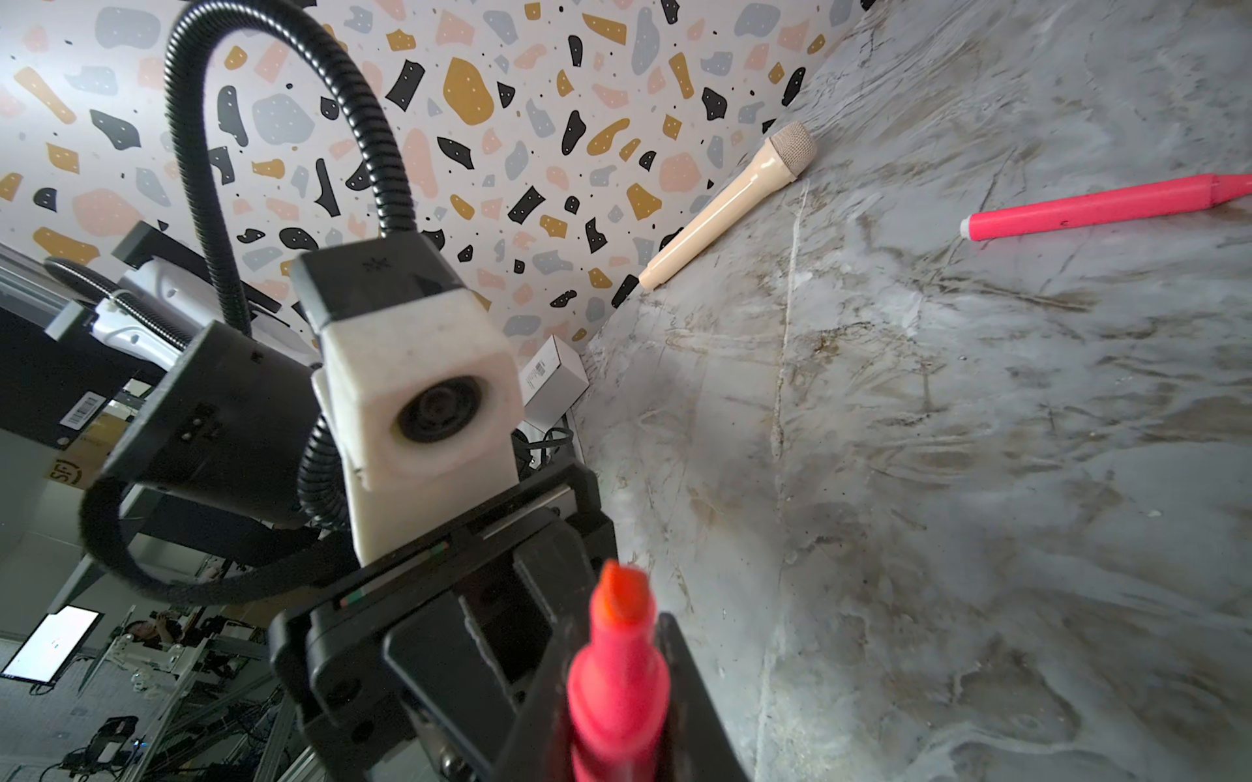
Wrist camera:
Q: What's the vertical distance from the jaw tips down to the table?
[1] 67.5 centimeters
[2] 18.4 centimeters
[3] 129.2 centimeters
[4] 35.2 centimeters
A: 2
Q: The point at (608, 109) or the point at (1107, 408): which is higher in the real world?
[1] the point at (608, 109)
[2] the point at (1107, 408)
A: 1
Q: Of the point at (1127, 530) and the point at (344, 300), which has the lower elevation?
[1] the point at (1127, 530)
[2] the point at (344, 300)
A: 1
